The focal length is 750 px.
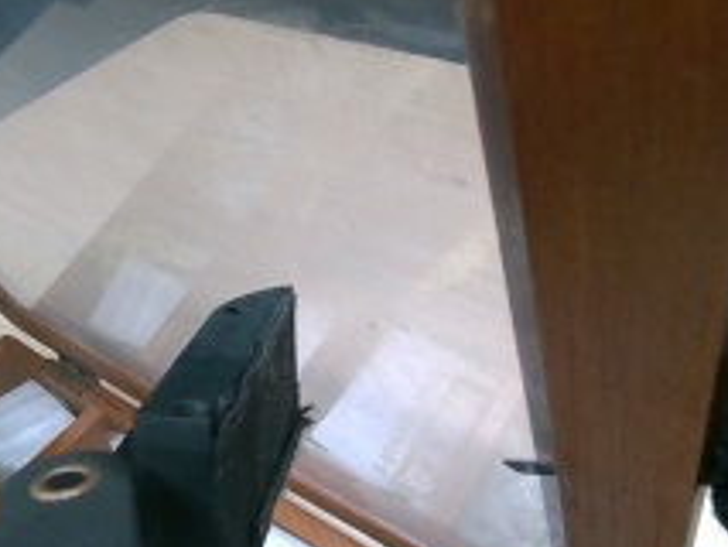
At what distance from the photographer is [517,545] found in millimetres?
145

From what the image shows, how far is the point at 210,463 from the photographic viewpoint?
0.07 m

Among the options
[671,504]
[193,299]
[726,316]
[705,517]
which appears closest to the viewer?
[726,316]

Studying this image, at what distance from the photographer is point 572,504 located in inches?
3.88

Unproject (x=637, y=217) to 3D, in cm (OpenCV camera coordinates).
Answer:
(2.1, -0.4, 5.5)

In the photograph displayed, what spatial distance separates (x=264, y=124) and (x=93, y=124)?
39 millimetres

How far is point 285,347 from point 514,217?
3.9 centimetres

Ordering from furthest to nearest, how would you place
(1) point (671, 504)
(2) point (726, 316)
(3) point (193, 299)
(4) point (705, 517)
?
(4) point (705, 517), (3) point (193, 299), (1) point (671, 504), (2) point (726, 316)

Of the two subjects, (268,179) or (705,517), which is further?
(705,517)

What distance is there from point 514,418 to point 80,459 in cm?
5.0

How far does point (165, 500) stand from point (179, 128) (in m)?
0.04

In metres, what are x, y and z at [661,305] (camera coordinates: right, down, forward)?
(0.025, 0.003, 0.061)

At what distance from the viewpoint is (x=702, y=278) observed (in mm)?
55

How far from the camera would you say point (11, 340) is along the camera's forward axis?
29.6cm

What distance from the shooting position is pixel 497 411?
92 mm

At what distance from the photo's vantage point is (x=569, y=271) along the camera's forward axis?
64mm

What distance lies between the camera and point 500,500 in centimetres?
12.6

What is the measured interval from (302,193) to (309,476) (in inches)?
5.64

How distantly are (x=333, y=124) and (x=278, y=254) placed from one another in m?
0.03

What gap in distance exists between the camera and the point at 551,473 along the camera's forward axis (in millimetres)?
95

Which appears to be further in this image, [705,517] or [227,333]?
[705,517]

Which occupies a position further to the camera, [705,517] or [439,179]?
[705,517]

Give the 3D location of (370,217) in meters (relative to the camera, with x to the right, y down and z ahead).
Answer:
(0.001, -0.006, 0.078)
